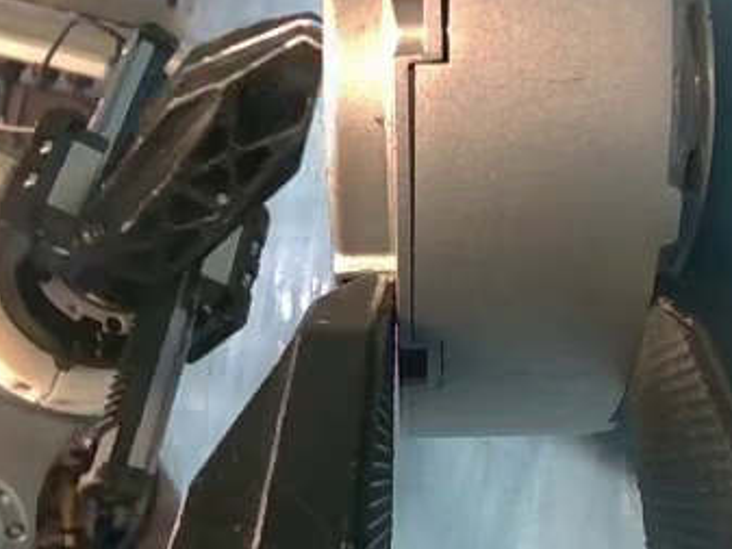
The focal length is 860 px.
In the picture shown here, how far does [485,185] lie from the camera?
81 mm

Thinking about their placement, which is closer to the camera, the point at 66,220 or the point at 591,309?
the point at 591,309

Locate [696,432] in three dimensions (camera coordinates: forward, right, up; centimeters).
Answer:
(7.3, 2.8, -1.3)

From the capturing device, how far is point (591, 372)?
0.09m

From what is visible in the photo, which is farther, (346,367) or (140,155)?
(140,155)

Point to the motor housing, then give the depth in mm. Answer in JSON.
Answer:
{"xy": [537, 72], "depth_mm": 79}

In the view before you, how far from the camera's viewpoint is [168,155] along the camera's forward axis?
0.550ft

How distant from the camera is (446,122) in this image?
0.08 meters

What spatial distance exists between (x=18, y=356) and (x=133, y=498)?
0.180 ft

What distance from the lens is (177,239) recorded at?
0.18 metres

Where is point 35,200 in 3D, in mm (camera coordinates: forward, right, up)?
(189, -71, 16)

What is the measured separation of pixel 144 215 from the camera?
17.5 cm

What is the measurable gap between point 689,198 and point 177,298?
0.13m

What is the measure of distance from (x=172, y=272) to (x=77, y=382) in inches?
2.09

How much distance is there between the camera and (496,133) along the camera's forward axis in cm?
8.0

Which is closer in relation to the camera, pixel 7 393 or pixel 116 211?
pixel 116 211

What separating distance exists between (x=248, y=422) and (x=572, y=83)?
42 millimetres

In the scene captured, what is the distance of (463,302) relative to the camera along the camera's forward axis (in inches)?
3.40
